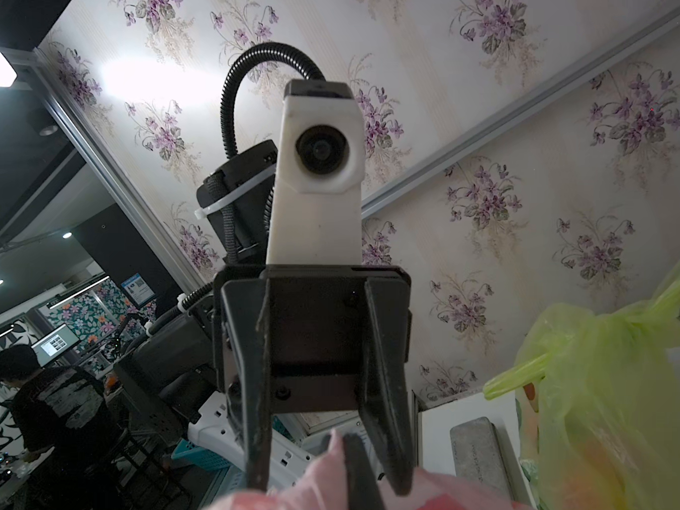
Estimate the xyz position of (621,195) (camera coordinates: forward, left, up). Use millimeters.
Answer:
(536, -443, 86)

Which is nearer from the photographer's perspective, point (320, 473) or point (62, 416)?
point (320, 473)

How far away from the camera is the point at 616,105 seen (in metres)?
0.497

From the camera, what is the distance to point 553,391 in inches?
13.93

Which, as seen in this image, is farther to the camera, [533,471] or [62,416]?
[62,416]

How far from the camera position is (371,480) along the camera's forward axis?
0.243 ft

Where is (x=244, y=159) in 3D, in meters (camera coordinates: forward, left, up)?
(0.221, 0.062, 0.058)

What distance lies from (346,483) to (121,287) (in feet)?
3.138

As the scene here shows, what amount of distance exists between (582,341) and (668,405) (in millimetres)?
99

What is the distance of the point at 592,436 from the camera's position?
1.071 ft

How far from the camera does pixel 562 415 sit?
1.131 ft

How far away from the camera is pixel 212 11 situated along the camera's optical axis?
1.845ft

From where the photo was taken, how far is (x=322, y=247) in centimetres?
17.3

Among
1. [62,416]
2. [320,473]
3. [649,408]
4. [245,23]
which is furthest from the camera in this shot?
[62,416]

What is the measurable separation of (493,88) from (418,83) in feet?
0.367

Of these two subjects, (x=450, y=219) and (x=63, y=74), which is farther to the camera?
(x=63, y=74)

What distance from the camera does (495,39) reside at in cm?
50.0

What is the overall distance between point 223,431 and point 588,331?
0.425 m

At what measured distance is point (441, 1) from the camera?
0.498 meters

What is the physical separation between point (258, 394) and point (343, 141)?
0.096 m

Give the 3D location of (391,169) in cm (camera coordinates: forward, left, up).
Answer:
(59.0, -8.9, 13.8)

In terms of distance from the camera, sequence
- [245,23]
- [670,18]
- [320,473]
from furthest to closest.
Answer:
[245,23] → [670,18] → [320,473]

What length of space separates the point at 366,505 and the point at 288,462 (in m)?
0.408
